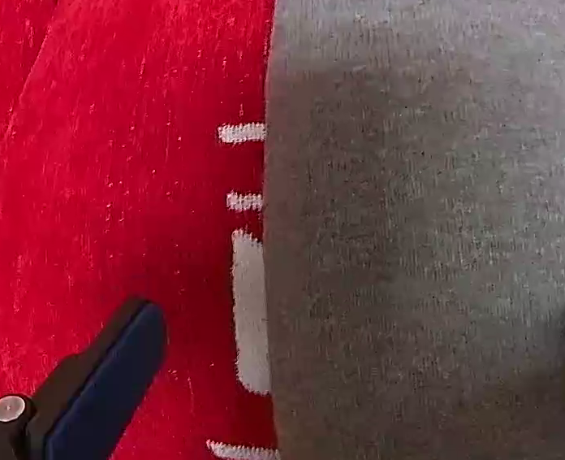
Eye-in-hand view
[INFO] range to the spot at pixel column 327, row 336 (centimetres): 11.2
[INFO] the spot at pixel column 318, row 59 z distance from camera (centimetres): 12.8
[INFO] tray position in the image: Not in the image
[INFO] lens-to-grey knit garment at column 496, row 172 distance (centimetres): 11.1
